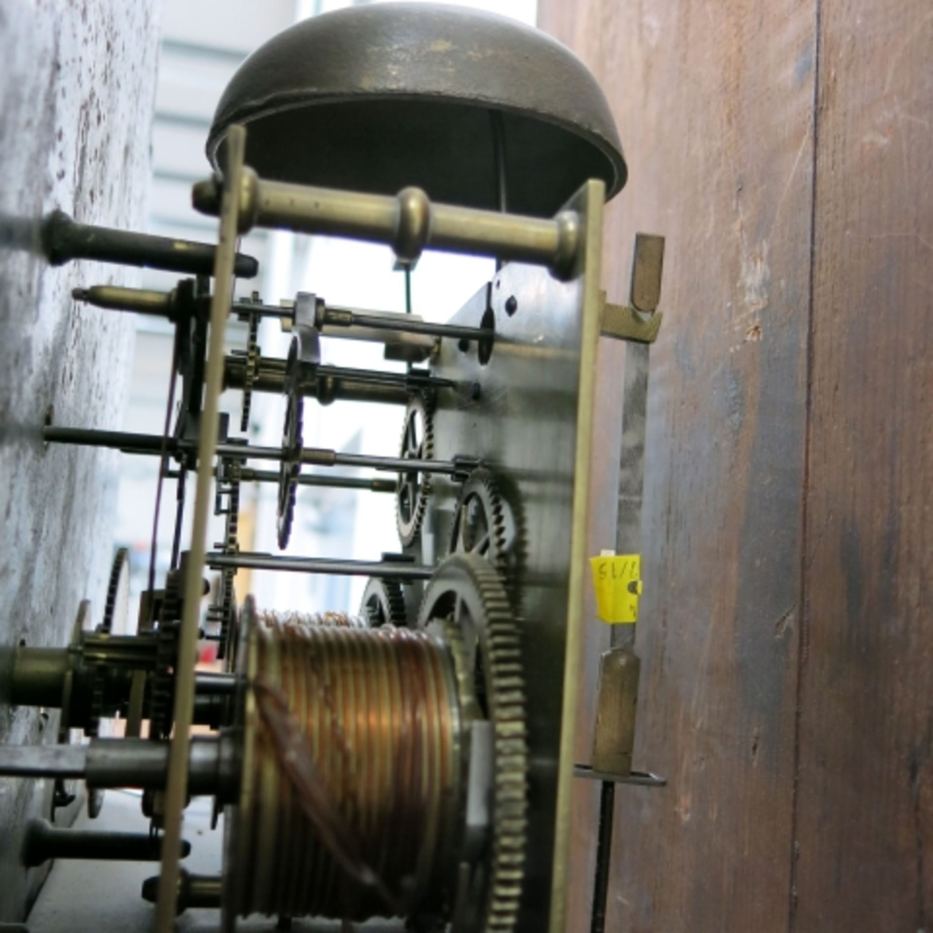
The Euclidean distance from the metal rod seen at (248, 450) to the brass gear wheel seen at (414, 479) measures 6.8 centimeters.
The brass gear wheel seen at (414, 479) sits 40.1 centimeters from the camera.
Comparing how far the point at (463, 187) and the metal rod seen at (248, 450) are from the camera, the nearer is the metal rod seen at (248, 450).
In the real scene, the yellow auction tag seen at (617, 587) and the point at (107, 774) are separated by 10.3 centimeters, point to point.
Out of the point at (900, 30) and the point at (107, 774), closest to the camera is the point at (107, 774).
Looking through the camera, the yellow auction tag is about 31.2 centimeters away.
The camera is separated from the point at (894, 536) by 31.2 centimeters.
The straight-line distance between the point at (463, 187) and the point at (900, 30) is 11.7 centimeters.
